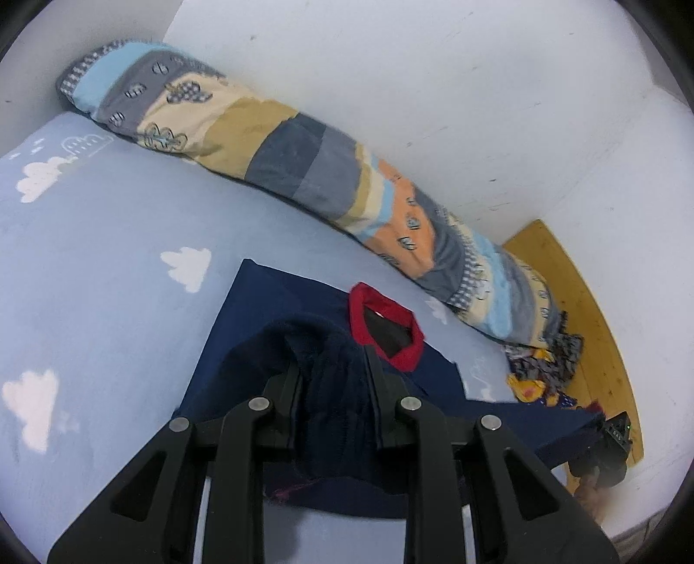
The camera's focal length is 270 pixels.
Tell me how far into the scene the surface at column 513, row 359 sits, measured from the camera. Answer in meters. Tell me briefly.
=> In camera coordinates, the surface at column 513, row 359 has a depth of 0.764 m.
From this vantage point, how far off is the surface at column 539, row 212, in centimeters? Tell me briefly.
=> The z-distance from the camera to the surface at column 539, row 212 is 108.9 cm.
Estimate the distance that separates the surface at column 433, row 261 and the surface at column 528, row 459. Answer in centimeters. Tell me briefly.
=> The surface at column 433, row 261 and the surface at column 528, row 459 are 62.8 cm apart.
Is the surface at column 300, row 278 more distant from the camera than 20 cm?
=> yep
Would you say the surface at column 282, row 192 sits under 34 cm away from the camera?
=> nope
